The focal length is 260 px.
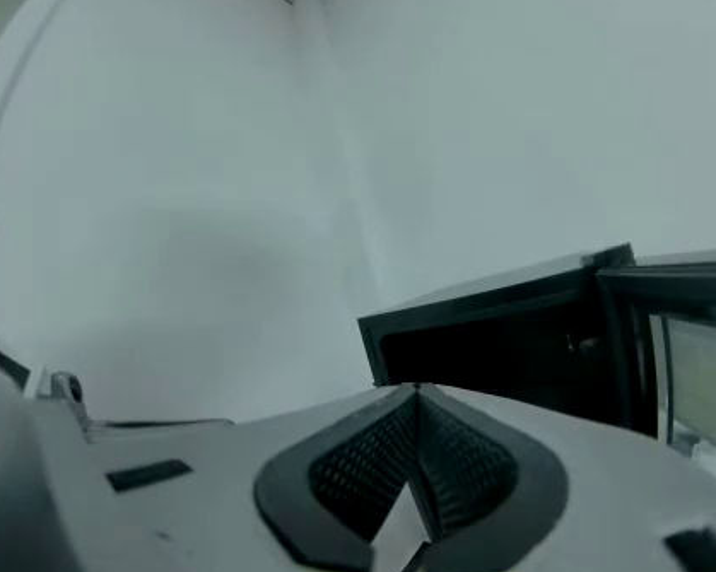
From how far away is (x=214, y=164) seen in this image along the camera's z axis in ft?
2.179

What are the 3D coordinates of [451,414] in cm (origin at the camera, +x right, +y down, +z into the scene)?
(3.1, 4.5, 8.1)

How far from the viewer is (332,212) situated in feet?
2.889

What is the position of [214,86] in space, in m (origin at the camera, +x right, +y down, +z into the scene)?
(-0.495, -0.617, 0.672)

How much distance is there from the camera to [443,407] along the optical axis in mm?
86

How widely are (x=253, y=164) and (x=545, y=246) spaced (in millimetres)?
848

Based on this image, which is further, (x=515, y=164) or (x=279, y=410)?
(x=279, y=410)

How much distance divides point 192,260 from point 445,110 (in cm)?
75.3

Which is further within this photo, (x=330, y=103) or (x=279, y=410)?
(x=330, y=103)

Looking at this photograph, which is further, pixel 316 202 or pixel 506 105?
pixel 316 202

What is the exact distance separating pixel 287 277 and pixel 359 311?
25.0 cm

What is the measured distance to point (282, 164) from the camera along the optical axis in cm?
82.1

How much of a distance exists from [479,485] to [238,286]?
696mm

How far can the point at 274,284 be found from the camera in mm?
739

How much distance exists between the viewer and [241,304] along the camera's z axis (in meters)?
0.667

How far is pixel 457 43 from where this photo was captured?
0.513 meters

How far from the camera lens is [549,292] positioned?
0.816ft

